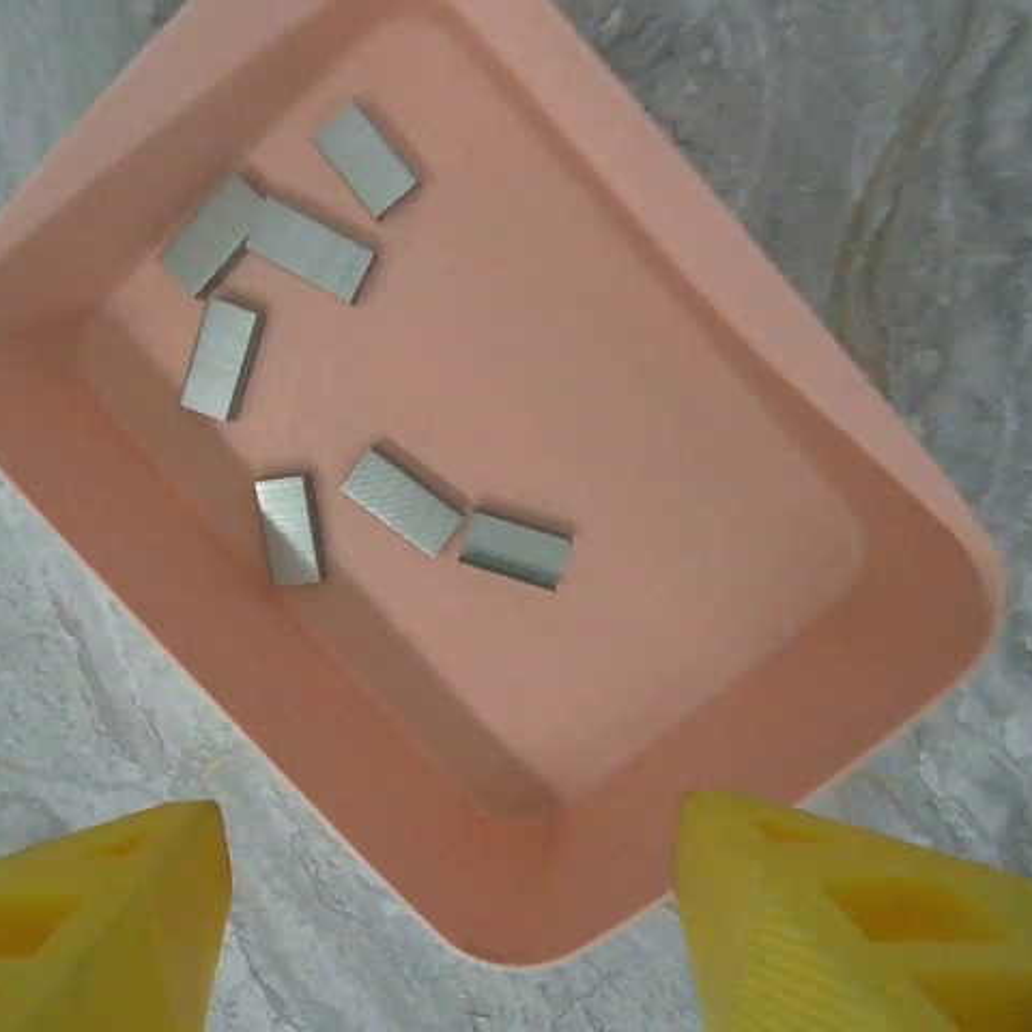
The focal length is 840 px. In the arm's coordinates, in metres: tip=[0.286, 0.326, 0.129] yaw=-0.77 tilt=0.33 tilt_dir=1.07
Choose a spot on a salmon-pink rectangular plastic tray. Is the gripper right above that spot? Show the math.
Salmon-pink rectangular plastic tray: at (654, 495)
Going straight down, the gripper lands at: (488, 609)
Error right in the picture ~ 0.039 m
Error up in the picture ~ 0.027 m
Picture right, in the arm's axes = (cos(yaw), sin(yaw)) = (cos(-0.77), sin(-0.77)) = (0.718, -0.696)
Picture up, in the arm's axes = (-sin(yaw), cos(yaw)) = (0.696, 0.718)
Move = error right * picture right + error up * picture up = 0.039 * (0.718, -0.696) + 0.027 * (0.696, 0.718) = (0.047, -0.008) m
Goal = tip + move = (0.286, 0.326) + (0.047, -0.008) = (0.333, 0.318) m
Length of the move = sqrt(0.047**2 + (-0.008)**2) = 0.048 m
Lined up (within 0.02 m)? 0.048 >= 0.02, so no
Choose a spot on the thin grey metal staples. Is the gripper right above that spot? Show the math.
Thin grey metal staples: at (400, 502)
Going straight down, the gripper lands at: (488, 609)
Error right in the picture ~ -0.019 m
Error up in the picture ~ 0.026 m
Picture right, in the arm's axes = (cos(yaw), sin(yaw)) = (cos(-0.77), sin(-0.77)) = (0.718, -0.696)
Picture up, in the arm's axes = (-sin(yaw), cos(yaw)) = (0.696, 0.718)
Move = error right * picture right + error up * picture up = -0.019 * (0.718, -0.696) + 0.026 * (0.696, 0.718) = (0.004, 0.032) m
Goal = tip + move = (0.286, 0.326) + (0.004, 0.032) = (0.290, 0.358) m
Length of the move = sqrt(0.004**2 + 0.032**2) = 0.032 m
Lined up (within 0.02 m)? 0.032 >= 0.02, so no
